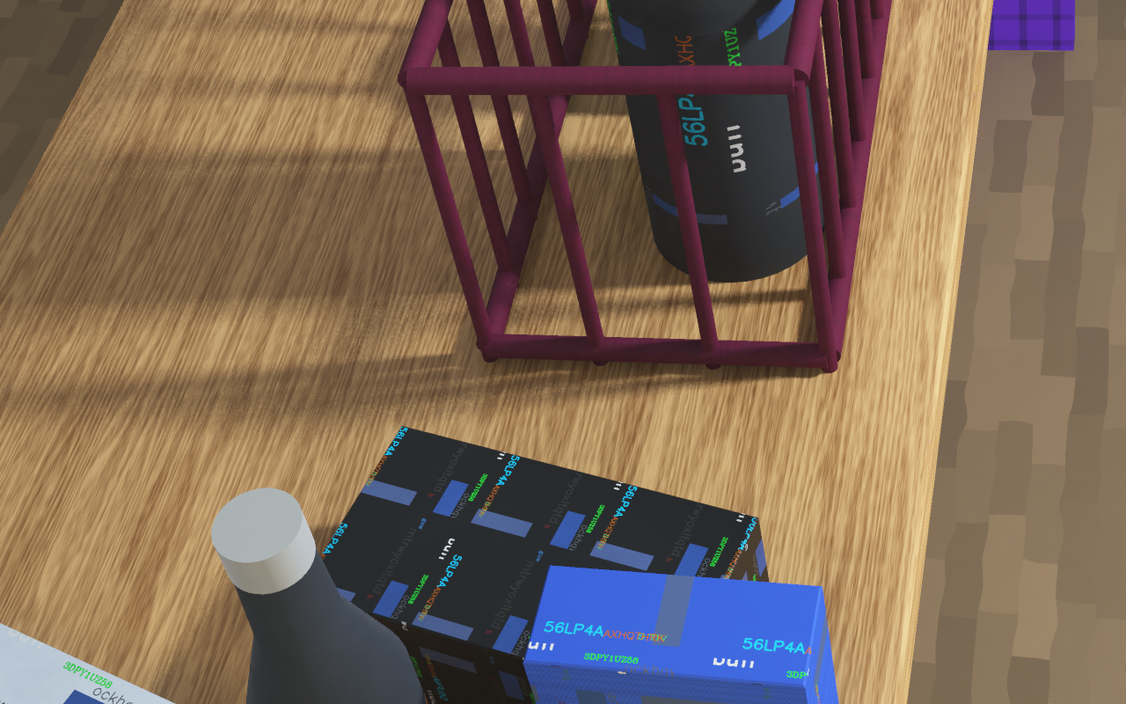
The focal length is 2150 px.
Operator: How far would I have to move to get from the surface at x=403, y=419 to the surface at x=778, y=248 in a straight line (inches)? Leave out the unit.
Robot: 7.8
Operator: How far would I have to move to get from the surface at x=812, y=105 to the surface at x=2, y=651 in a straight line (inches)? Leave out the unit.
Robot: 16.9
Operator: How far would I have to move to get from the surface at x=945, y=189 to the surface at x=419, y=445 in a straight line (inches)? Leave out the unit.
Robot: 12.2
Operator: How far is the surface at x=812, y=105 from me, looking through this camera (inches)? Leave out the unit.
Robot: 37.0
